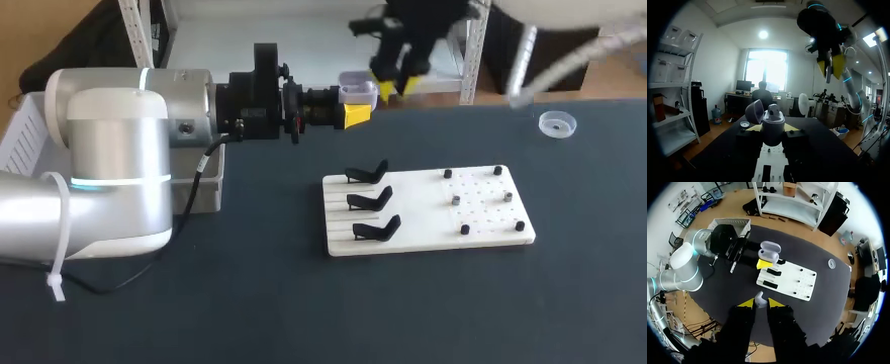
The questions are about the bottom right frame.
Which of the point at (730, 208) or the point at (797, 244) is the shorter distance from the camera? The point at (797, 244), I think.
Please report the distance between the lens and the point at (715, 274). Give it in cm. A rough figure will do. It's about 43 cm away.
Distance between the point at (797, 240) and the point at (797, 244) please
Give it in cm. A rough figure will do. Around 3 cm.
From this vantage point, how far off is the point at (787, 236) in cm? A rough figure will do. 44 cm from the camera.
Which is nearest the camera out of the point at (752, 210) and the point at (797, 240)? Closer: the point at (797, 240)
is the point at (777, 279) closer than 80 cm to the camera Yes.
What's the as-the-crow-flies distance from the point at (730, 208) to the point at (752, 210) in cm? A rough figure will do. It's about 91 cm.
